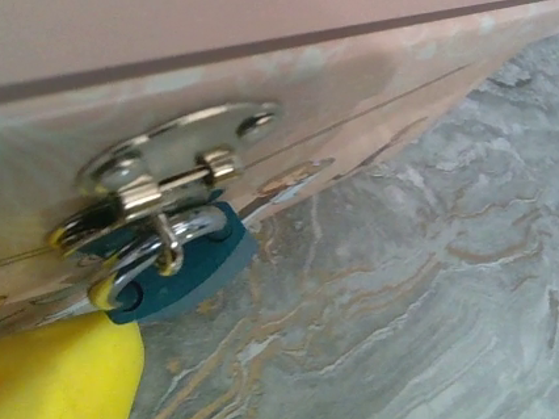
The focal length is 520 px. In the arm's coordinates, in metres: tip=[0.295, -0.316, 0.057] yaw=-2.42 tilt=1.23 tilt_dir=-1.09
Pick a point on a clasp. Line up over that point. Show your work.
Clasp: at (180, 151)
Spot straight below the gripper: (263, 385)
Offset right in the picture: about -0.043 m
Offset up in the picture: about 0.004 m
Picture right, in the arm's axes = (cos(yaw), sin(yaw)) = (cos(-2.42), sin(-2.42)) = (-0.751, -0.661)
Picture up, in the arm's axes = (-sin(yaw), cos(yaw)) = (0.661, -0.751)
Move = offset right * picture right + offset up * picture up = -0.043 * (-0.751, -0.661) + 0.004 * (0.661, -0.751) = (0.035, 0.025) m
Goal = tip + move = (0.295, -0.316) + (0.035, 0.025) = (0.330, -0.291) m
Length of the move = sqrt(0.035^2 + 0.025^2) = 0.043 m
Lined up to begin with (within 0.02 m)? 0.043 >= 0.02, so no
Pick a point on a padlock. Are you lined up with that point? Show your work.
Padlock: at (209, 262)
Spot straight below the gripper: (263, 385)
Offset right in the picture: about -0.031 m
Offset up in the picture: about 0.003 m
Picture right, in the arm's axes = (cos(yaw), sin(yaw)) = (cos(-2.42), sin(-2.42)) = (-0.751, -0.661)
Picture up, in the arm's axes = (-sin(yaw), cos(yaw)) = (0.661, -0.751)
Move = offset right * picture right + offset up * picture up = -0.031 * (-0.751, -0.661) + 0.003 * (0.661, -0.751) = (0.025, 0.018) m
Goal = tip + move = (0.295, -0.316) + (0.025, 0.018) = (0.320, -0.298) m
Length of the move = sqrt(0.025^2 + 0.018^2) = 0.031 m
Lined up (within 0.02 m)? 0.031 >= 0.02, so no
